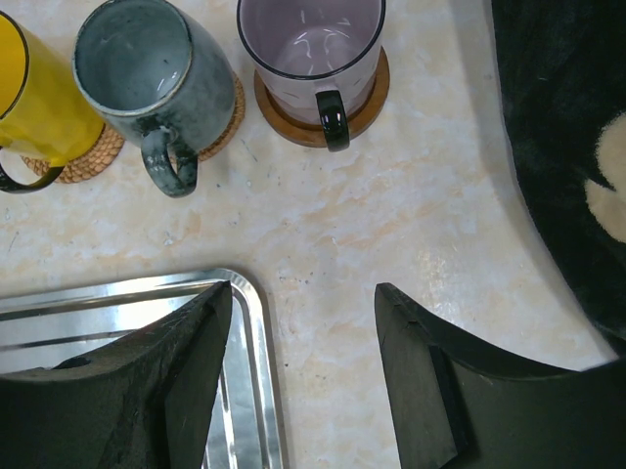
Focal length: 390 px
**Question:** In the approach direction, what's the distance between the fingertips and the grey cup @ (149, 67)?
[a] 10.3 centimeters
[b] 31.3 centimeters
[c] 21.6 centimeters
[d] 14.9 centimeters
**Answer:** c

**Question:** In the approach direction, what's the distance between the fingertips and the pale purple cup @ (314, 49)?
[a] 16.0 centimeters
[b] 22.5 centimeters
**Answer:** b

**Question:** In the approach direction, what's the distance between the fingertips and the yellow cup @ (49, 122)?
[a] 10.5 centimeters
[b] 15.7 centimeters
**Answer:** b

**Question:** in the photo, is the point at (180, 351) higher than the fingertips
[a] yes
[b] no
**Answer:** b

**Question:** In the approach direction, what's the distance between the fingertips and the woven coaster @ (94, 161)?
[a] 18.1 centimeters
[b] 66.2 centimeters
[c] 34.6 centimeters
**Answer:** a

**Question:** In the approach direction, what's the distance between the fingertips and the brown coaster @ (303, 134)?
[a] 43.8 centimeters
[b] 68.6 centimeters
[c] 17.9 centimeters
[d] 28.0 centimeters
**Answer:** c

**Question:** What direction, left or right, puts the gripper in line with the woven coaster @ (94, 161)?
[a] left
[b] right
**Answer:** a

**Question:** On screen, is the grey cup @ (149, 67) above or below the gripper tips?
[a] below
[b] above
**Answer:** b

